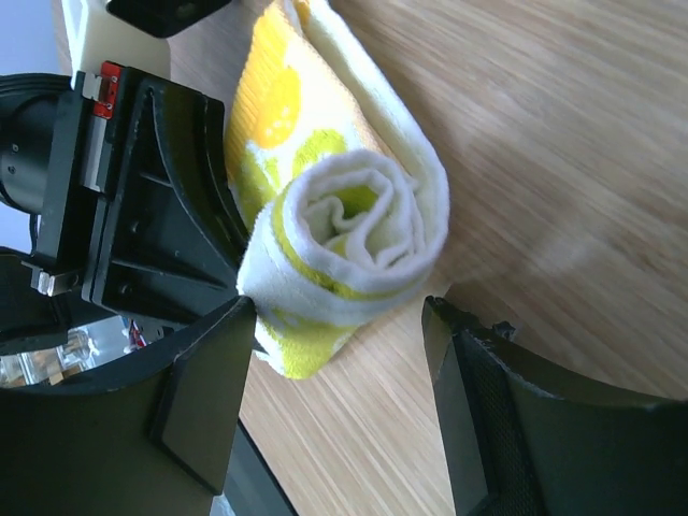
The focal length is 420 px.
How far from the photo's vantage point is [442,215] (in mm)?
132

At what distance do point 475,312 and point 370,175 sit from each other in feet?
0.186

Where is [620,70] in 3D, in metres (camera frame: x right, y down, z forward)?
(0.062, -0.042, 0.094)

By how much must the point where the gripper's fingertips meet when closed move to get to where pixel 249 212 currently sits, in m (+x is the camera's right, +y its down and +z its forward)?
(-0.043, -0.039, 0.050)

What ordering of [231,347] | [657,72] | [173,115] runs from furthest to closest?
[173,115] → [231,347] → [657,72]

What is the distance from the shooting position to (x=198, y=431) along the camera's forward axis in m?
0.096

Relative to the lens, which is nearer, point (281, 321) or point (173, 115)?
point (281, 321)

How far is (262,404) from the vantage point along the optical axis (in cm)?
28.4

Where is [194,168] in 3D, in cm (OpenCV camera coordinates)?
(-6.4, -3.8, 17.8)

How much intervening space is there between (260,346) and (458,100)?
0.120m

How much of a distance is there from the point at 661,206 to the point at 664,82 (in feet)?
0.088

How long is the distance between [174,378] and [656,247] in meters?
0.110

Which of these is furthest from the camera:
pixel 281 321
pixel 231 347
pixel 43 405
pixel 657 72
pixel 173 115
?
pixel 173 115

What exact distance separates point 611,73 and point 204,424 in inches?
4.92

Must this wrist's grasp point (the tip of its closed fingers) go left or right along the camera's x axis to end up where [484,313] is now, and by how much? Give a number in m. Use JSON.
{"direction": "right", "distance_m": 0.048}

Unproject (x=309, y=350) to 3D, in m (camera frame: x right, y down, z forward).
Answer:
(-0.014, 0.036, 0.164)

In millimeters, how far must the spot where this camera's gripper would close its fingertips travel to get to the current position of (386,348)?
39

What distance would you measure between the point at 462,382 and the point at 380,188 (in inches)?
2.36

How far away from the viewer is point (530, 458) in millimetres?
68

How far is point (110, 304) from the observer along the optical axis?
7.20 inches

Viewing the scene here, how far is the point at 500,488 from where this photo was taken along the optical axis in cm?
8.1

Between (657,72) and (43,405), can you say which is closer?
(43,405)

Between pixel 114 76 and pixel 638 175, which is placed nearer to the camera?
pixel 638 175

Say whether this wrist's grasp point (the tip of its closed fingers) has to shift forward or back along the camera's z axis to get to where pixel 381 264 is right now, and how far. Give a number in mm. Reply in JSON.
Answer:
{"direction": "back", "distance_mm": 26}

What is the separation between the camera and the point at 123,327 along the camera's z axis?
0.505 meters

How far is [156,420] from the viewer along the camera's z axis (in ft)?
0.244

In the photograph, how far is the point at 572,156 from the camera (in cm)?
10.6
